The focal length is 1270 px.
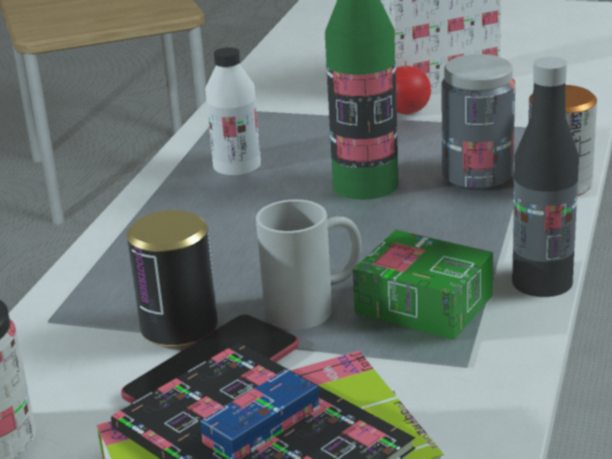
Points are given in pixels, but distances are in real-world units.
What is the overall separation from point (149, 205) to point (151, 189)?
0.149 feet

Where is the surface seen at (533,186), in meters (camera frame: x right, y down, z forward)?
(0.211, -0.040, 1.176)

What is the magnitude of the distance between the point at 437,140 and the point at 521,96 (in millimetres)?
182

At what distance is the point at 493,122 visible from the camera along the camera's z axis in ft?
4.55

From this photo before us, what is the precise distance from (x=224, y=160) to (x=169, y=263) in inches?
14.85

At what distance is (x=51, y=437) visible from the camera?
1078mm

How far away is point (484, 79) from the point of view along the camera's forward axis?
1365mm

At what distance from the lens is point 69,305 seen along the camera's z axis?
1.26 meters

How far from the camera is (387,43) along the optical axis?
1.35 metres

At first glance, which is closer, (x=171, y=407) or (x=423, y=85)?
(x=171, y=407)

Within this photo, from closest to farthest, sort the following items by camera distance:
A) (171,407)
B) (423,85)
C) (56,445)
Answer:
1. (171,407)
2. (56,445)
3. (423,85)

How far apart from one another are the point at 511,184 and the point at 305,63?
19.10 inches

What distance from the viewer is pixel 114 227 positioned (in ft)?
4.62

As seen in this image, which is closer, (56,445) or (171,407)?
(171,407)

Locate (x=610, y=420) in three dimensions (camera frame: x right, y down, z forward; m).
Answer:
(0.546, 0.342, 2.261)

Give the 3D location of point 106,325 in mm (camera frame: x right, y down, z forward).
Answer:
(-192, 93, 1225)

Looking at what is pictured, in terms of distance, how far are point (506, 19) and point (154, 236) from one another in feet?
3.16

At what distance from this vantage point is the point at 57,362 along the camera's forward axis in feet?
3.87

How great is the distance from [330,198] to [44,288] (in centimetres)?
33.8

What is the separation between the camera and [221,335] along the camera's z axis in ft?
3.88

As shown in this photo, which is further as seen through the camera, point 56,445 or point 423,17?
point 423,17

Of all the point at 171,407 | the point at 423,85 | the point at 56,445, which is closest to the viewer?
the point at 171,407

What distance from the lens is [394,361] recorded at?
45.19 inches
